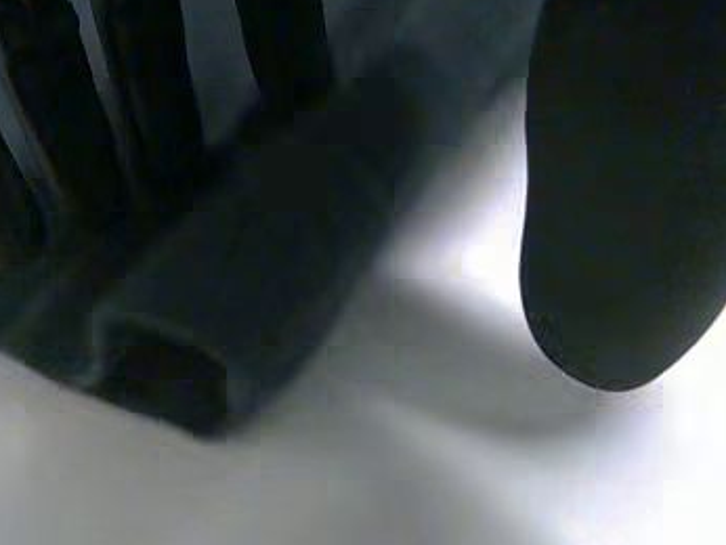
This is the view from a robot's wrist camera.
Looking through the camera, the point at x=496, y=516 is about 24.7 cm away.
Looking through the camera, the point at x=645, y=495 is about 25.0 cm away.
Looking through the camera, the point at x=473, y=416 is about 27.1 cm away.
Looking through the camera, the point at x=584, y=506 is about 24.8 cm away.
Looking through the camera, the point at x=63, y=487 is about 26.0 cm away.
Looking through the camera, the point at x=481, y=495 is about 25.1 cm away.
